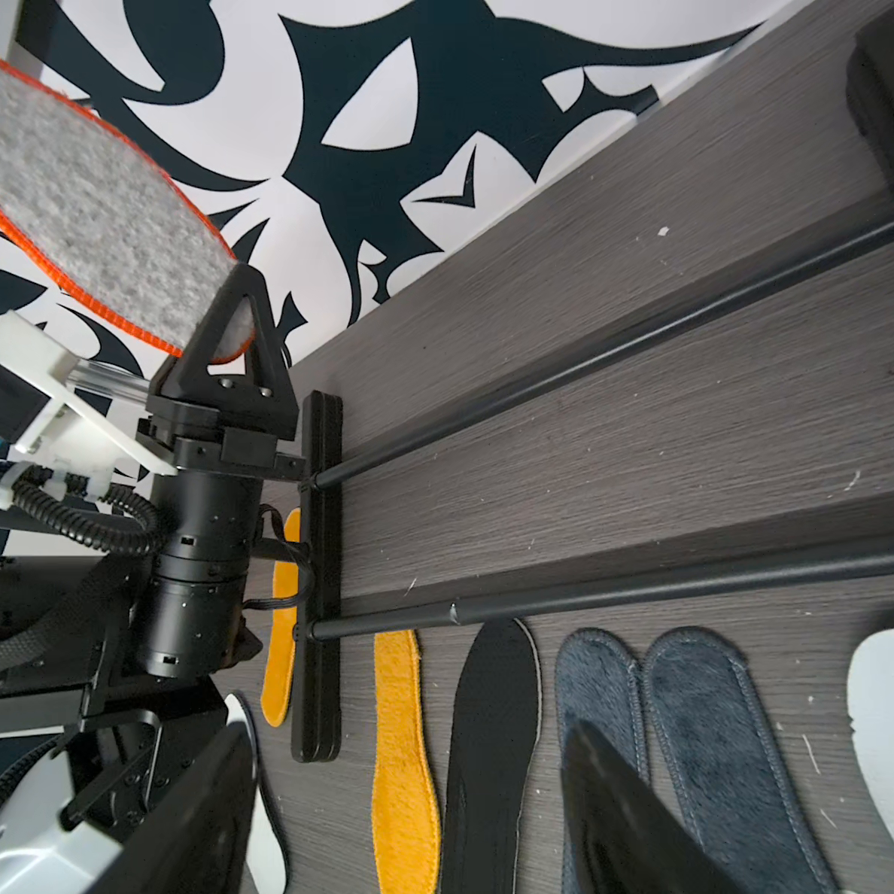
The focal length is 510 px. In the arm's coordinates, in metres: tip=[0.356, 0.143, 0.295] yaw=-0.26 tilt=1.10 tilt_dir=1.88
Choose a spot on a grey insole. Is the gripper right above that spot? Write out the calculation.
Grey insole: pixel (34, 179)
Going straight down, the gripper lands at: (419, 744)
Offset right in the picture ~ -0.152 m
Offset up in the picture ~ 0.197 m
Picture right, in the arm's axes = (cos(yaw), sin(yaw)) = (cos(-0.26), sin(-0.26)) = (0.966, -0.257)
Picture up, in the arm's axes = (-sin(yaw), cos(yaw)) = (0.257, 0.966)
Move = offset right * picture right + offset up * picture up = -0.152 * (0.966, -0.257) + 0.197 * (0.257, 0.966) = (-0.096, 0.229) m
New position = tip + move = (0.356, 0.143) + (-0.096, 0.229) = (0.260, 0.372) m
Distance to move = sqrt((-0.096)**2 + 0.229**2) = 0.248 m
Lined up (within 0.02 m)? 0.248 >= 0.02, so no
